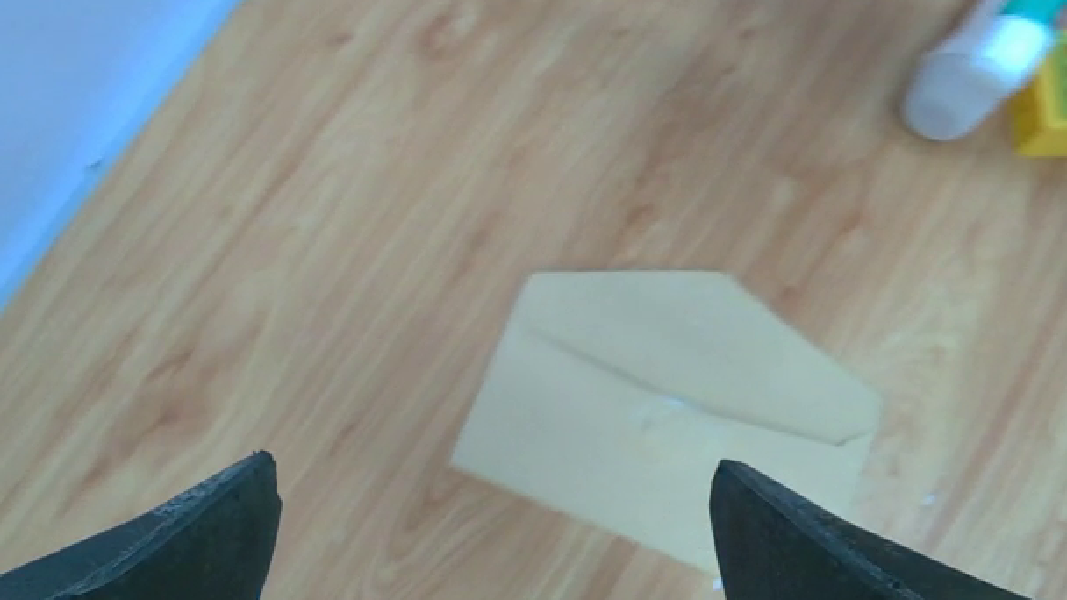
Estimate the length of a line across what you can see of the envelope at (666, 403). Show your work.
Actual span ≈ 22.0 cm
Opposite edges: (502, 335), (857, 483)
Span in pixels = √((857 - 502)² + (483 - 335)²) = 385 px
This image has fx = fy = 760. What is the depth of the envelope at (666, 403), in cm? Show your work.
Depth = focal length · actual span / span in pixels = 760 · 22.0 / 385 = 43.4 cm
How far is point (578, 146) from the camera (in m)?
0.494
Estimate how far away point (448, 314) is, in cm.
47.7
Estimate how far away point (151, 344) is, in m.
0.498
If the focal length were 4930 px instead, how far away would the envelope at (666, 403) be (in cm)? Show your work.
Depth = focal length · actual span / span in pixels = 4930 · 22.0 / 385 = 281.7 cm
